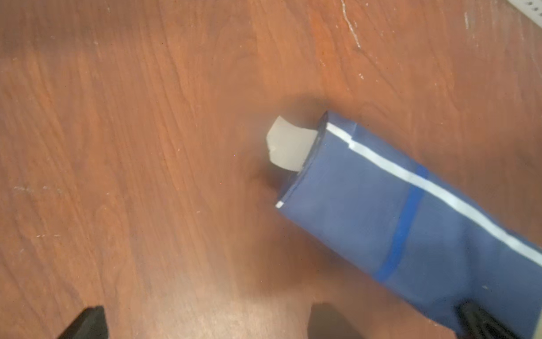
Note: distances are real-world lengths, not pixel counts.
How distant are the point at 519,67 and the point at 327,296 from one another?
1.060 feet

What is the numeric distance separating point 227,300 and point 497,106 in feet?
1.149

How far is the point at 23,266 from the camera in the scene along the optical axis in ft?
0.660

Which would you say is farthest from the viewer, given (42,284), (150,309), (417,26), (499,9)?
(499,9)

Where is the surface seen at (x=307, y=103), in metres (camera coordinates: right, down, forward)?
(0.031, -0.059, 0.286)

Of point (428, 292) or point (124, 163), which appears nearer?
point (124, 163)

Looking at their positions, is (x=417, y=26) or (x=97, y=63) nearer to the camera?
(x=97, y=63)

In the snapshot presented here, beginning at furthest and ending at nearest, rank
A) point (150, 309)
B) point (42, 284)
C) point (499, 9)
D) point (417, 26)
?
1. point (499, 9)
2. point (417, 26)
3. point (150, 309)
4. point (42, 284)

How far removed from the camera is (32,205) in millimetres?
199

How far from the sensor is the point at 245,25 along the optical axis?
25.4cm

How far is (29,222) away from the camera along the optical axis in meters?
0.200

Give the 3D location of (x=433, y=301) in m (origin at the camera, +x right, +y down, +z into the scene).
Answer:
(0.112, 0.086, 0.250)

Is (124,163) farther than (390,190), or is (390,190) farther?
(390,190)

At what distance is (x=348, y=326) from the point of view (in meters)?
0.090

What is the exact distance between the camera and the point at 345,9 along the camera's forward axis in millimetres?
293

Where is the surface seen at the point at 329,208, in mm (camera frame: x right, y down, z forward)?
(41, 26, 241)

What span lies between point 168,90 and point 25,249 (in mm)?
160

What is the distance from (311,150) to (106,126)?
16.6 centimetres

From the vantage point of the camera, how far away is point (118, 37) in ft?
0.700

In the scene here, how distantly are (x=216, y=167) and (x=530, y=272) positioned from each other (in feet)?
0.751

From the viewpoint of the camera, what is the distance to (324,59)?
289mm

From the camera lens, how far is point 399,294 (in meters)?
0.255

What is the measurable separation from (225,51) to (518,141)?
0.350m
